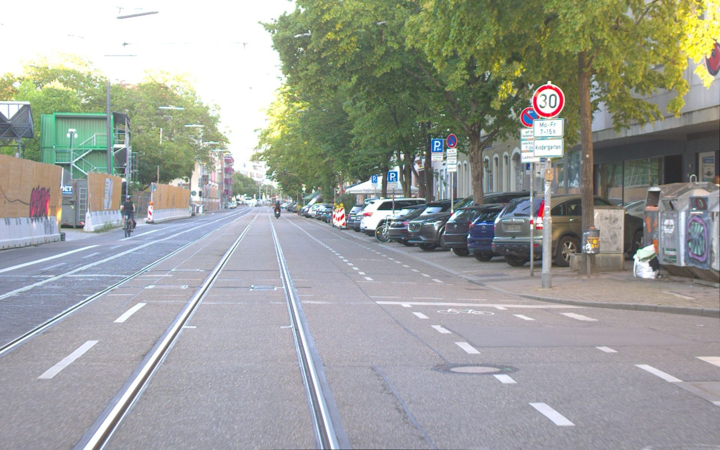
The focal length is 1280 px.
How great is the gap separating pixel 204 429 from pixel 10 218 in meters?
33.5

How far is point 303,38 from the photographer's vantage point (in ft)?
128

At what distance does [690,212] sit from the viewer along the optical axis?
22.8 m

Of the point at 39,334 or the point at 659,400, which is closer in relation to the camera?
the point at 659,400

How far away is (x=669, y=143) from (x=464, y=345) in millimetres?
24159

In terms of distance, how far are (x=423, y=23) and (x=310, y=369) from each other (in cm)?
2291

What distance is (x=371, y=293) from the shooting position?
69.8ft

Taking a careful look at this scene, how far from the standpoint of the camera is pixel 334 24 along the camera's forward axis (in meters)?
36.0

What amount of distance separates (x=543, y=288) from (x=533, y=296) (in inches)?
49.7

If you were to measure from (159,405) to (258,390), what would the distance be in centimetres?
95

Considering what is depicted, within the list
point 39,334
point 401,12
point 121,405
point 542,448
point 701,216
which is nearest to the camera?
point 542,448

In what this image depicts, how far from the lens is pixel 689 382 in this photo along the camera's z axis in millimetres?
10774

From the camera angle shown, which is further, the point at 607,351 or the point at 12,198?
the point at 12,198

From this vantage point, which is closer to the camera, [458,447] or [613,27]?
[458,447]

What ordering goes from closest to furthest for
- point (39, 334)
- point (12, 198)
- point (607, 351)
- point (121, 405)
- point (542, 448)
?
point (542, 448) → point (121, 405) → point (607, 351) → point (39, 334) → point (12, 198)

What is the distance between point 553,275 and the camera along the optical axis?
2664 centimetres

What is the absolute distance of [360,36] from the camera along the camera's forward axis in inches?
1368

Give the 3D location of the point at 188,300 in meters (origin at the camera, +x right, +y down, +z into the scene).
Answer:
(-2.57, 1.21, 19.51)

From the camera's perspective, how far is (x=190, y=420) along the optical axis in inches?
348

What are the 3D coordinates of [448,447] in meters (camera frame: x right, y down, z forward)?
(0.57, 1.41, 8.04)

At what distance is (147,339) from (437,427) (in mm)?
5974

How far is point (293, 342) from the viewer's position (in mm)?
13882

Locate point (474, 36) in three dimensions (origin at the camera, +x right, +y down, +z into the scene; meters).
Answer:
(2.25, -3.52, 24.66)
